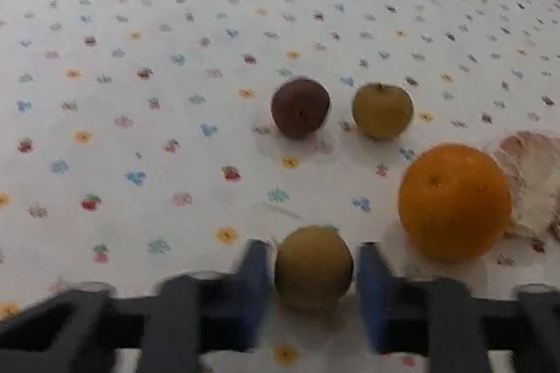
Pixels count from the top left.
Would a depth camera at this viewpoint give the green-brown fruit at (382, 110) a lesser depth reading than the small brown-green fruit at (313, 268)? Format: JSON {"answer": "no"}
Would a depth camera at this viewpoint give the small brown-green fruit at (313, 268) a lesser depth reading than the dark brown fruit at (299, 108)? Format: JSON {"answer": "yes"}
